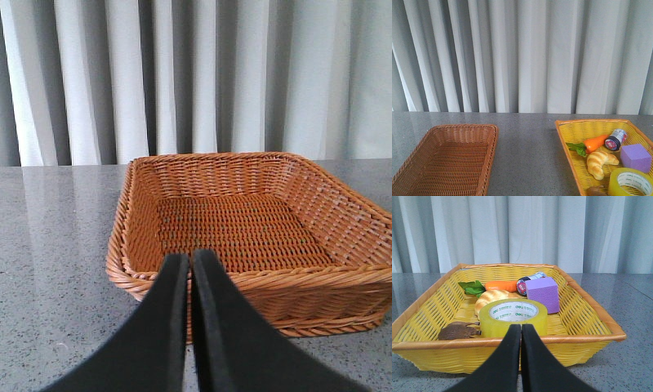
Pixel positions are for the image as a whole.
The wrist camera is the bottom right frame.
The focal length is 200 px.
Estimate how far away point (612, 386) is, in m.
0.25
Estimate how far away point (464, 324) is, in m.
0.31
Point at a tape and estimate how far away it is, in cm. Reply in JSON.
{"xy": [513, 317], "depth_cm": 36.8}
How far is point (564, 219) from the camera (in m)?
0.68
